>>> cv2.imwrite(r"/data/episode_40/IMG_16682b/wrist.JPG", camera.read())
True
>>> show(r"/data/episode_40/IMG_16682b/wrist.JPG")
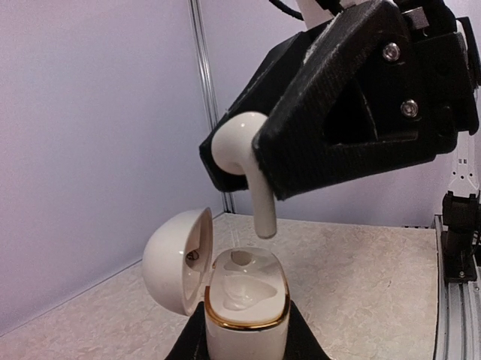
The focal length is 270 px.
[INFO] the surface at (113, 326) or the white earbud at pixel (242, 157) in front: the white earbud at pixel (242, 157)
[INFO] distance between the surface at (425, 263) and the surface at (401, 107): 52 centimetres
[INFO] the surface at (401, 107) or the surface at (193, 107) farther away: the surface at (193, 107)
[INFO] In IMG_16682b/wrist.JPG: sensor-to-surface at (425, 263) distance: 44 centimetres
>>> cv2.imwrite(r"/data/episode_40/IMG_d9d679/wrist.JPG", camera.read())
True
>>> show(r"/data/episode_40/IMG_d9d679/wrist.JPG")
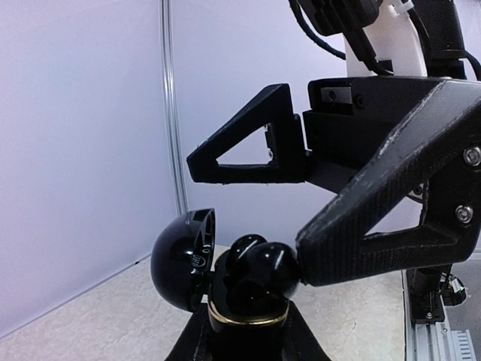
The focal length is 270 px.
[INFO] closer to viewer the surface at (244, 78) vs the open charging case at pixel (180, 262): the open charging case at pixel (180, 262)
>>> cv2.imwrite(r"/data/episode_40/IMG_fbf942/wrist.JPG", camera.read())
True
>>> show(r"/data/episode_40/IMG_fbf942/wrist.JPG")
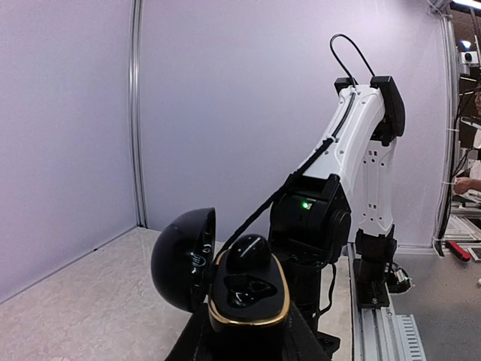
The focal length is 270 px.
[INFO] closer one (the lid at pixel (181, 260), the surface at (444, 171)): the lid at pixel (181, 260)
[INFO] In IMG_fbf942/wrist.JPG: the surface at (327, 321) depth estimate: 43 centimetres
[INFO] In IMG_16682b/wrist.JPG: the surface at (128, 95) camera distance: 69 centimetres
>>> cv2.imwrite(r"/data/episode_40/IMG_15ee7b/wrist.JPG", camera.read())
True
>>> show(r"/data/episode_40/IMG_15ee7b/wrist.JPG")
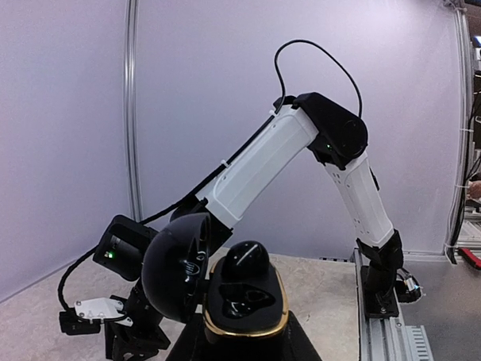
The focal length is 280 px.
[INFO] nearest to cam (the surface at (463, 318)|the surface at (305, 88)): the surface at (463, 318)
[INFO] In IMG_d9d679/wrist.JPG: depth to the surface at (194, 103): 85 centimetres
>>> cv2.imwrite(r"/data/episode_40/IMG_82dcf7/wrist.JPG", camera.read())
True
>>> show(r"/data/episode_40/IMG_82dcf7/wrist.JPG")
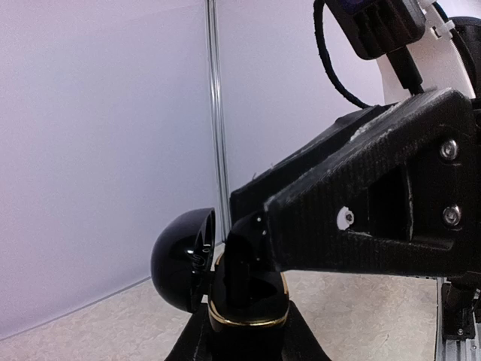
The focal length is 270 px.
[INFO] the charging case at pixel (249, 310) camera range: 7 centimetres
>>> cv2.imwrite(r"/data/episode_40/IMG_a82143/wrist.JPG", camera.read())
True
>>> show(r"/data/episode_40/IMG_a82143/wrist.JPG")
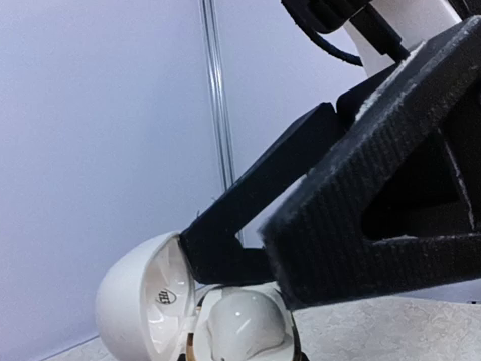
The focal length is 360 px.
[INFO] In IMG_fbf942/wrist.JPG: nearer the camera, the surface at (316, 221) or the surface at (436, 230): the surface at (316, 221)
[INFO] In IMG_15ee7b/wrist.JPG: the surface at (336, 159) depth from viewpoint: 40 centimetres
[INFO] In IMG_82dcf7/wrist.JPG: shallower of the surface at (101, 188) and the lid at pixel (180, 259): the lid at pixel (180, 259)
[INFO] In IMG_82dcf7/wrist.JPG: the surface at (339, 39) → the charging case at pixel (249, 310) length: 78 centimetres
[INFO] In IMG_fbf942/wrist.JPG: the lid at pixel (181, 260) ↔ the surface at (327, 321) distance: 46 centimetres
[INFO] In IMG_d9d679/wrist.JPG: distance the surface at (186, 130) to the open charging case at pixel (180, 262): 85 centimetres
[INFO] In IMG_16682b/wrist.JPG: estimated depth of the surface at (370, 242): 58 centimetres
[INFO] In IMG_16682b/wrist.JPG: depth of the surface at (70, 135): 56 centimetres
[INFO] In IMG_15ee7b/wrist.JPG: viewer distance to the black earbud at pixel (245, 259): 8 centimetres
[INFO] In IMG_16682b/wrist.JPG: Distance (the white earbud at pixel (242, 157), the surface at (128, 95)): 75 centimetres
